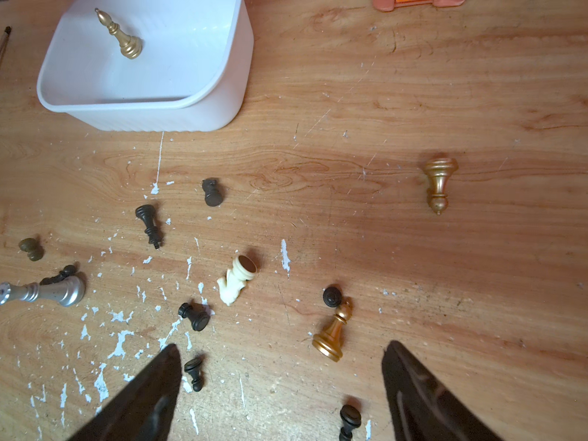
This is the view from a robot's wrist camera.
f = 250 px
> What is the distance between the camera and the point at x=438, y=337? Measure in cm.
About 19.9 centimeters.
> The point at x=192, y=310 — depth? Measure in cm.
About 23.6 centimeters.
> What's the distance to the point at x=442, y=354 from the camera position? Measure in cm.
About 19.6 centimeters.
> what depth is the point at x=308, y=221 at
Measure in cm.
About 24.0 centimeters.
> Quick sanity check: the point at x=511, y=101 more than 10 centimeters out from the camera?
Yes.
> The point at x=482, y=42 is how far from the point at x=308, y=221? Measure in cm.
About 23.2 centimeters.
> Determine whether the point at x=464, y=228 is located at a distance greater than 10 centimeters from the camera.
Yes.
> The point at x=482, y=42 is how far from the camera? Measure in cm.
About 24.3 centimeters.
